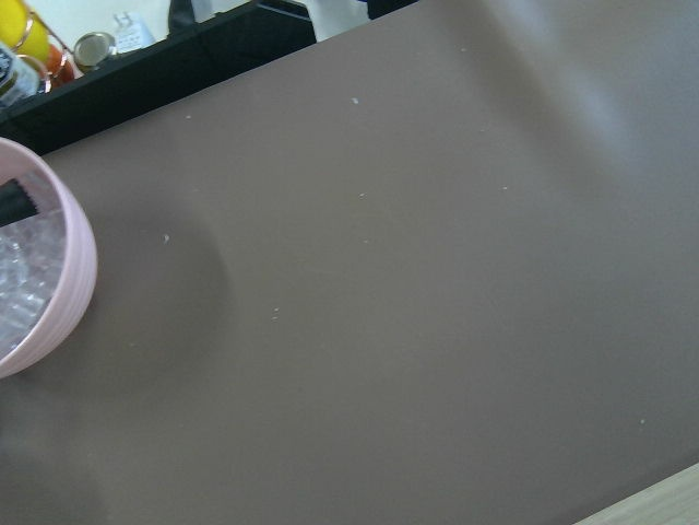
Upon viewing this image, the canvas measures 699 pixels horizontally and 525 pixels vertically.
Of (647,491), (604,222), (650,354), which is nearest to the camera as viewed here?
(647,491)

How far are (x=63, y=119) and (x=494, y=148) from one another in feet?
1.260

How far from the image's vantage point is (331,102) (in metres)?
0.463

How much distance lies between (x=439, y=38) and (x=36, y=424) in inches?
18.96

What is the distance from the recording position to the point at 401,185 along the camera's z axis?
43.7cm

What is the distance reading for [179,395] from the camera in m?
0.407

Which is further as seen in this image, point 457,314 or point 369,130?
point 369,130

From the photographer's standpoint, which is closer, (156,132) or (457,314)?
(457,314)

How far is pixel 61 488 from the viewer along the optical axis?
396 millimetres

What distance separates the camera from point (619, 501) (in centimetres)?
35.2

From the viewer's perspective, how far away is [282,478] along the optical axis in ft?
1.263

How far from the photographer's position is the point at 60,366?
0.420 metres

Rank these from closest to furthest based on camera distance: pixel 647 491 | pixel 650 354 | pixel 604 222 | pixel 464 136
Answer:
1. pixel 647 491
2. pixel 650 354
3. pixel 604 222
4. pixel 464 136

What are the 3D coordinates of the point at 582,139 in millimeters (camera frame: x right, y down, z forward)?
(199, -108, 435)

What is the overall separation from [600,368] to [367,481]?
19.7cm

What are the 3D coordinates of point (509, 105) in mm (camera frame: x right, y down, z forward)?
(141, -141, 448)

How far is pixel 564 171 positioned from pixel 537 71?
0.321 ft

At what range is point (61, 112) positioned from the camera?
451 mm

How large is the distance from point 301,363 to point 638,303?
0.269 metres

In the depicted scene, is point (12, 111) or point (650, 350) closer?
point (650, 350)

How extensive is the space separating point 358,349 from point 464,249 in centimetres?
11.9

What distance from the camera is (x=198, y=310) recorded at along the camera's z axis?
16.66 inches

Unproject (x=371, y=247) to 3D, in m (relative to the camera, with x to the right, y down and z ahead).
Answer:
(0.018, -0.015, 0.425)
